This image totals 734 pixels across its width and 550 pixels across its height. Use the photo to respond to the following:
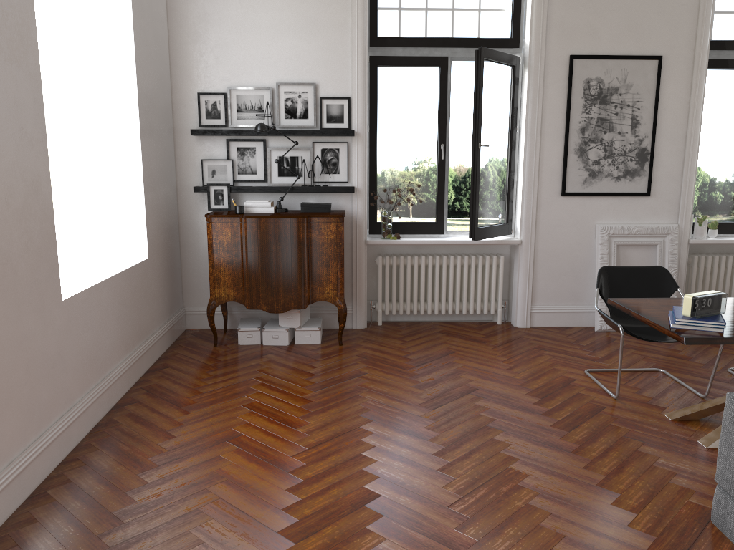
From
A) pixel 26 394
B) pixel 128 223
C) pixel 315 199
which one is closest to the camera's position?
pixel 26 394

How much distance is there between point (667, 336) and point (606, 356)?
993 mm

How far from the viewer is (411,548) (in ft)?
9.14

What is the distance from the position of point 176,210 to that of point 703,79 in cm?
521

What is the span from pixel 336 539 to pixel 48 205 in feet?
7.66

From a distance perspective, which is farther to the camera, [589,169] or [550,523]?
[589,169]

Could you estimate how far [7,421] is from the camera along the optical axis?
304cm

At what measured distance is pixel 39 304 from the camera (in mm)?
3361

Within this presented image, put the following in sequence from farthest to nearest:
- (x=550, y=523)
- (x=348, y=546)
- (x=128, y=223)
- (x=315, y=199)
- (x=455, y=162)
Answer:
1. (x=455, y=162)
2. (x=315, y=199)
3. (x=128, y=223)
4. (x=550, y=523)
5. (x=348, y=546)

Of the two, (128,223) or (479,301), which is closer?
(128,223)

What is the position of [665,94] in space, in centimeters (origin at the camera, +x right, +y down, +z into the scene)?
(287, -187, 612)

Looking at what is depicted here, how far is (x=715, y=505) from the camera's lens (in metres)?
2.97

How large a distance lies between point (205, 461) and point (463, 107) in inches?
282

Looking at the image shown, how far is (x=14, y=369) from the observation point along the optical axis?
3.11 m

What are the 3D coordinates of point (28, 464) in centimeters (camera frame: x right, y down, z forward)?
(-170, 88, 320)

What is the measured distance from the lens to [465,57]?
6251 millimetres

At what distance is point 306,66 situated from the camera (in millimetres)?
5948

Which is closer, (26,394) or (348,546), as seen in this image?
(348,546)

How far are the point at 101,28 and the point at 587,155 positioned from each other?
444 centimetres

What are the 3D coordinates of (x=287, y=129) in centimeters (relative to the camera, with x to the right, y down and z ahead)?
(-76, -152, 605)

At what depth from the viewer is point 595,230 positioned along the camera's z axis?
635cm

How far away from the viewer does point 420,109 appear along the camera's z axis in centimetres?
634

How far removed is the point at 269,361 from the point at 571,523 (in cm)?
303
